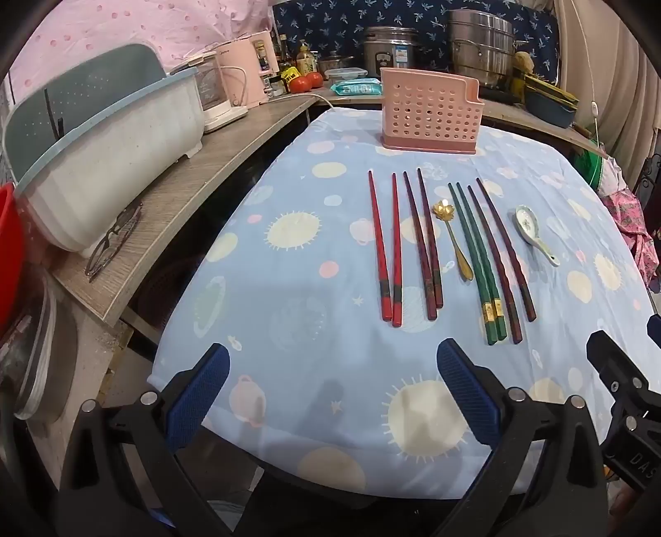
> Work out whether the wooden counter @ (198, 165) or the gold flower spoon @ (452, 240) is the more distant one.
the wooden counter
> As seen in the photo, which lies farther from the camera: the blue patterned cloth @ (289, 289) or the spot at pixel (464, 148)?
the spot at pixel (464, 148)
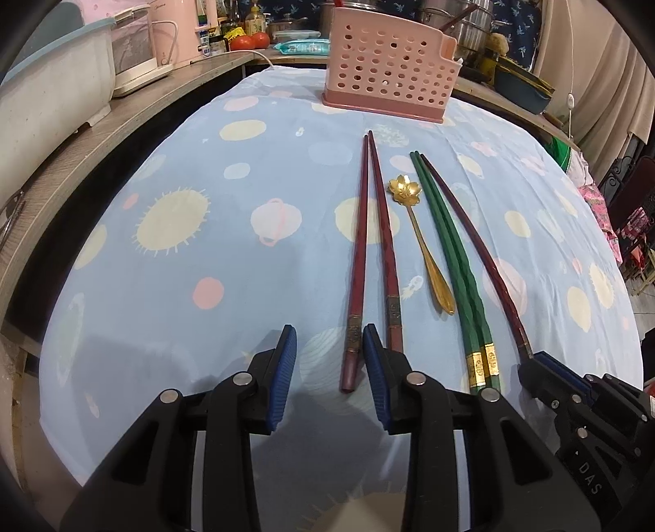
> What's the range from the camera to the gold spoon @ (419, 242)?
16.6 cm
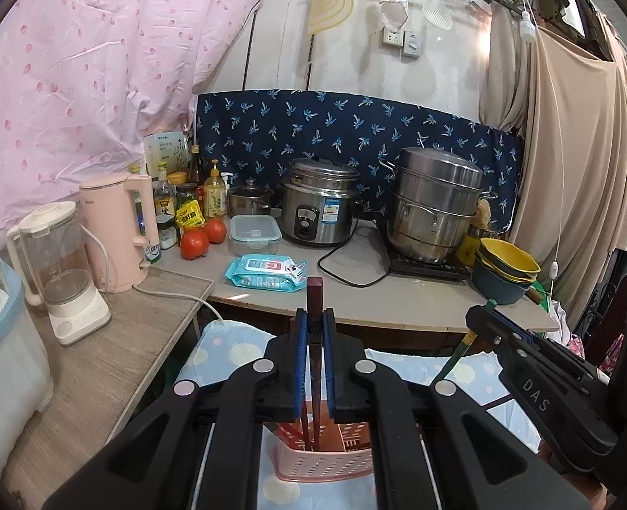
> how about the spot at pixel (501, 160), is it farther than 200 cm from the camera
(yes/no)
no
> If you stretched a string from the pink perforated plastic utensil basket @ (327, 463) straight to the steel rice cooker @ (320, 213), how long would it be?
65.6 cm
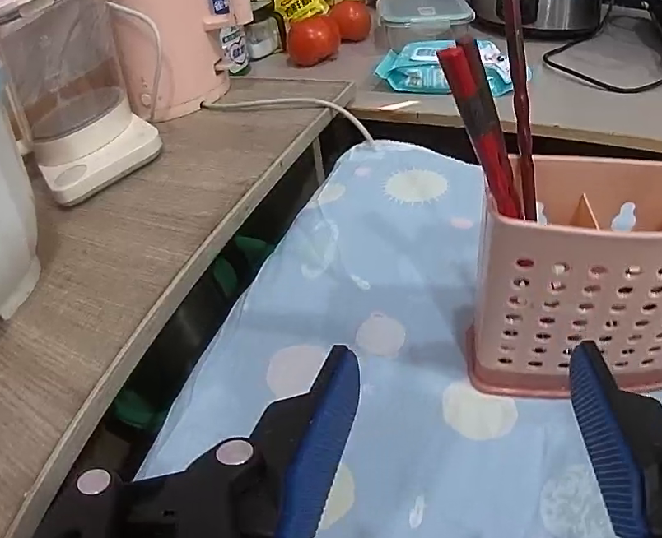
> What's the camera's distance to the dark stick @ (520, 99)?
24.1 cm
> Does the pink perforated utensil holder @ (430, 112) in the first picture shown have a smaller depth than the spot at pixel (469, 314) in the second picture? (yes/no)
no
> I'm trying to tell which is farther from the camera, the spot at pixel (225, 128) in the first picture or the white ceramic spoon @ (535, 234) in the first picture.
the spot at pixel (225, 128) in the first picture
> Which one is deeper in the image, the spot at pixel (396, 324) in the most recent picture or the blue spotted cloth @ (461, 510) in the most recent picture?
the spot at pixel (396, 324) in the most recent picture
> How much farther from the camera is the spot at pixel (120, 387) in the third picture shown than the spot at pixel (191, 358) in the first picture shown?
6.6 cm
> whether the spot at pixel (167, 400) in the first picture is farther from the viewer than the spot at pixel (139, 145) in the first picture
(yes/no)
no
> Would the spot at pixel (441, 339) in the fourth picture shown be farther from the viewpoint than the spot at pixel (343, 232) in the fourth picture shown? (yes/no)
no
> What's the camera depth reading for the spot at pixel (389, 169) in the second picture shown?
21.2 cm
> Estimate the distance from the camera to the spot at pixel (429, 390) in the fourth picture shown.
32.1 cm
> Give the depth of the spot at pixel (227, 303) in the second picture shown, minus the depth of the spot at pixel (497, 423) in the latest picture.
-16.5 cm
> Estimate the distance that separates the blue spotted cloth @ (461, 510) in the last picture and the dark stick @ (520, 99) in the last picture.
23.3 cm
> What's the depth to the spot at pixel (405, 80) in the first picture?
30.7 cm
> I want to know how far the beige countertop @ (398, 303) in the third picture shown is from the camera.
61.8 cm
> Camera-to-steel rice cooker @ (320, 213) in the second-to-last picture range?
76.5 cm
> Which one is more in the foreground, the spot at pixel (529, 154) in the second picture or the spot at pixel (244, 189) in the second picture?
the spot at pixel (244, 189) in the second picture
